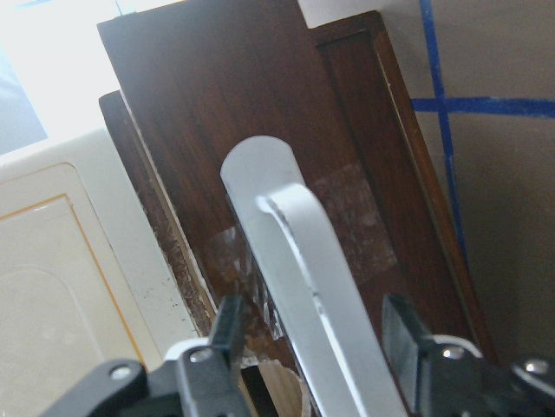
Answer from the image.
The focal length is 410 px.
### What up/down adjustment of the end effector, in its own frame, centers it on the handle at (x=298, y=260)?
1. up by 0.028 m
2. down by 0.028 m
1

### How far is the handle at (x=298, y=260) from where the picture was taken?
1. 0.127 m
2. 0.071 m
1

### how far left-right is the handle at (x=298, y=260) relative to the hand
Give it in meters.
left by 0.006 m

